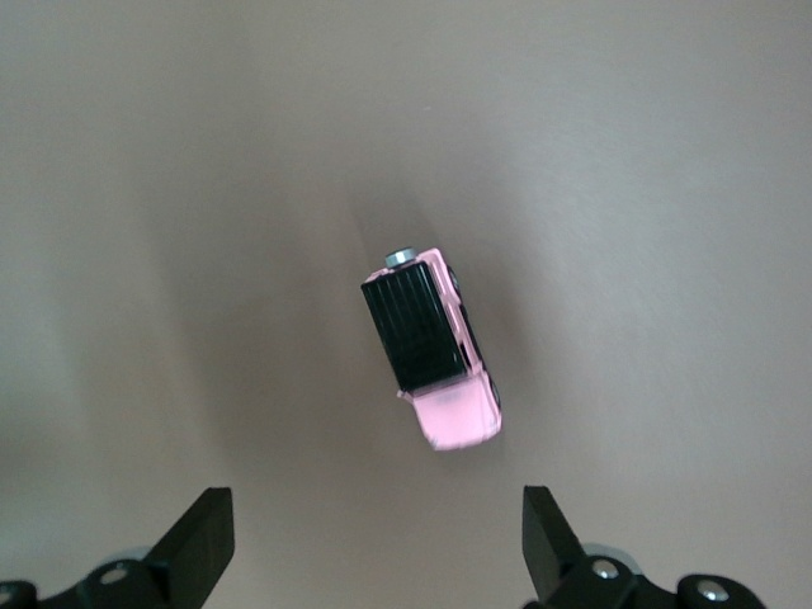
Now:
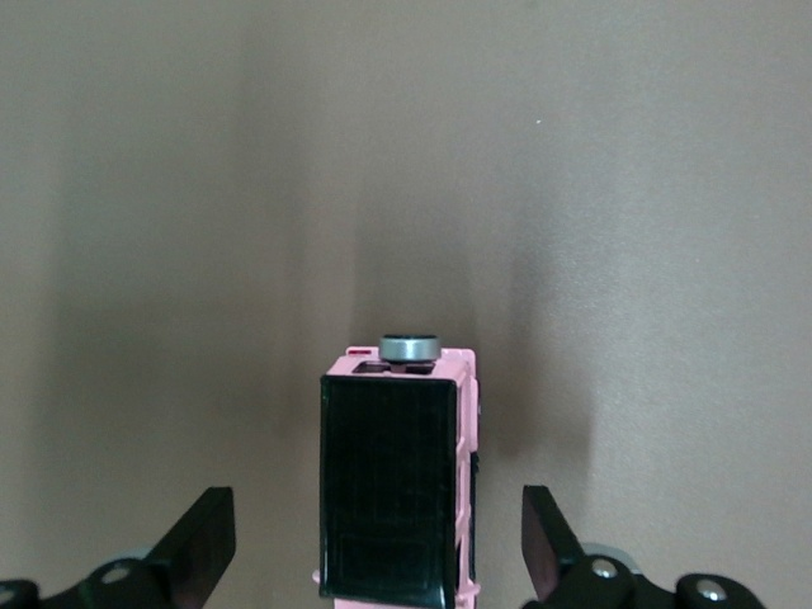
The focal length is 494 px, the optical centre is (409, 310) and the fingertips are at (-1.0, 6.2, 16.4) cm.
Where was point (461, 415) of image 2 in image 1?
[437, 279]
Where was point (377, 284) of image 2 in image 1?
[374, 234]
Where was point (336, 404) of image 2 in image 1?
[373, 296]
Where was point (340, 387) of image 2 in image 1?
[372, 287]
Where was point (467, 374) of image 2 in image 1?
[435, 259]
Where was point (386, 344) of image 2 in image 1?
[388, 260]
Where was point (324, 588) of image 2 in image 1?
[402, 391]
